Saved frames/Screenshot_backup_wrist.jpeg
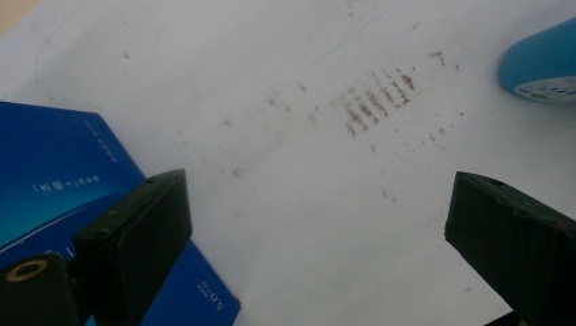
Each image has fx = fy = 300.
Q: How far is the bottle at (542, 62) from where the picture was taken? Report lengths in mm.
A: ~203 millimetres
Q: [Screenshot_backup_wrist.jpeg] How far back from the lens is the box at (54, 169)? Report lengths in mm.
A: ~208 millimetres
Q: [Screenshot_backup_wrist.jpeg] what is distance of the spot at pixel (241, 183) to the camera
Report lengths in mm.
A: ~289 millimetres
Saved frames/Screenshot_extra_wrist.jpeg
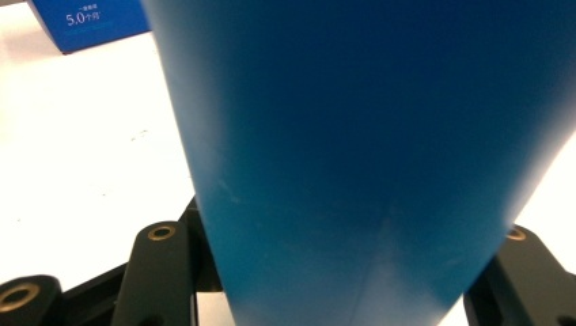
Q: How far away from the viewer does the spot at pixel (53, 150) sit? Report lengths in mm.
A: ~215 millimetres
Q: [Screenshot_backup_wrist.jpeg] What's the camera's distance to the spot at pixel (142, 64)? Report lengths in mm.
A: ~286 millimetres
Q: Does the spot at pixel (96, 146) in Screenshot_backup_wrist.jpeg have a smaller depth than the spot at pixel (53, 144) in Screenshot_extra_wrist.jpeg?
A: Nope
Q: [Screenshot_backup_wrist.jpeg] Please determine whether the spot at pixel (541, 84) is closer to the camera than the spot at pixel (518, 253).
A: Nope
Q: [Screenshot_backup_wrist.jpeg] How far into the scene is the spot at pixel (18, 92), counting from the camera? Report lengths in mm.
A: ~301 millimetres
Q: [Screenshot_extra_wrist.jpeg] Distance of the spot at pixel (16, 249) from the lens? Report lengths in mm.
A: ~159 millimetres
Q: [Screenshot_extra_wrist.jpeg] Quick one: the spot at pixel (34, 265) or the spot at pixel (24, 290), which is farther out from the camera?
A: The spot at pixel (34, 265)
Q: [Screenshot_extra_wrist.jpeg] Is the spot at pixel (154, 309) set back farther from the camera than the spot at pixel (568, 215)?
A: Nope
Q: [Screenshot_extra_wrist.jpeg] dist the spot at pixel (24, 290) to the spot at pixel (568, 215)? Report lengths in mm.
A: ~250 millimetres
